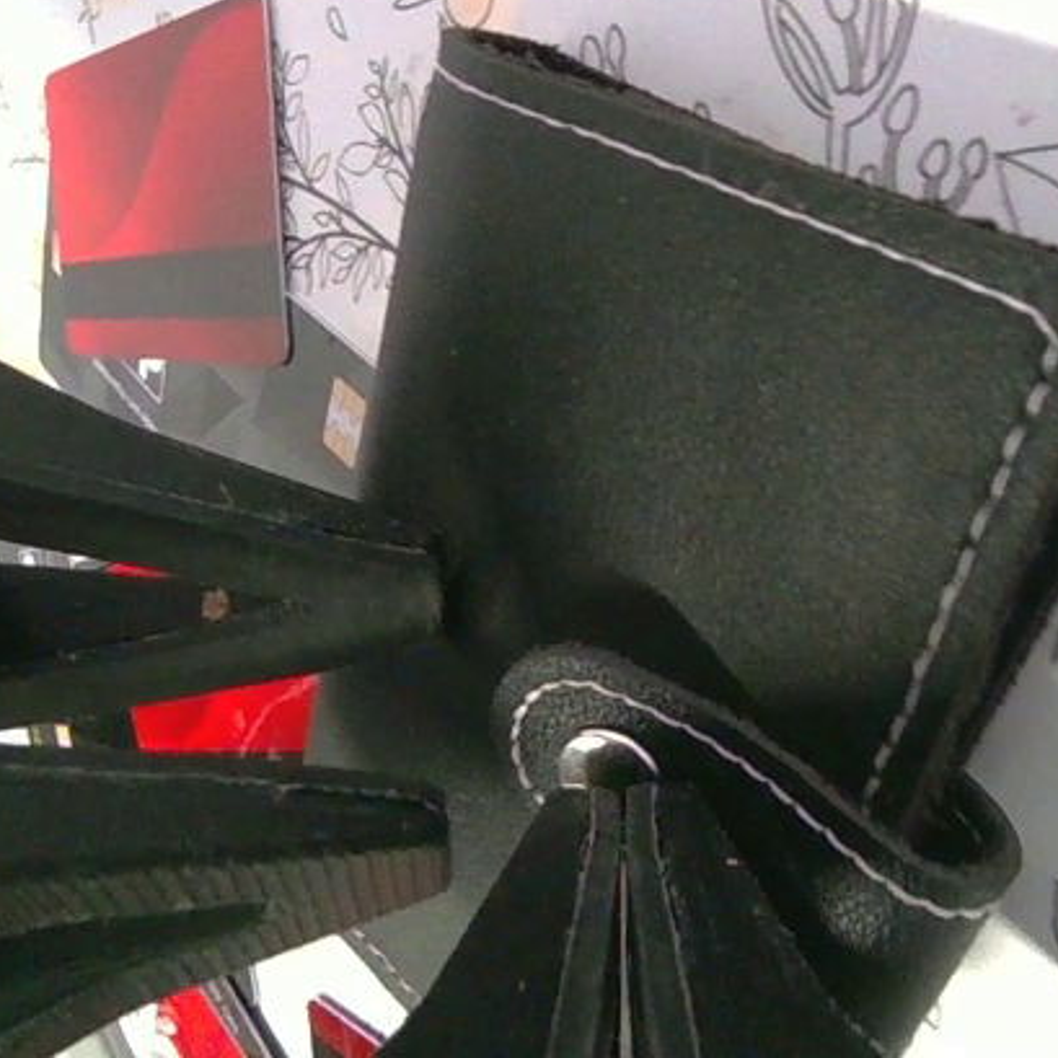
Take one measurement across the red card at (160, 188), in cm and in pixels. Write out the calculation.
True size: about 5.4 cm
Edges: (151, 32), (170, 358)
Size in the image = sqrt((170 - 151)^2 + (358 - 32)^2) = 327 px
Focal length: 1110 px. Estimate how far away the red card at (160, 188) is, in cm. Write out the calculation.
Depth = focal length * true size / size in the image = 1110 * 5.4 / 327 = 18.3 cm
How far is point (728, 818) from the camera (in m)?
0.088
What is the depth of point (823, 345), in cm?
8.0
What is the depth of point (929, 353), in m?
0.074
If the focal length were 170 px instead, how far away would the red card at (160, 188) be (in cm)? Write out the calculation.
Depth = focal length * true size / size in the image = 170 * 5.4 / 327 = 2.8 cm
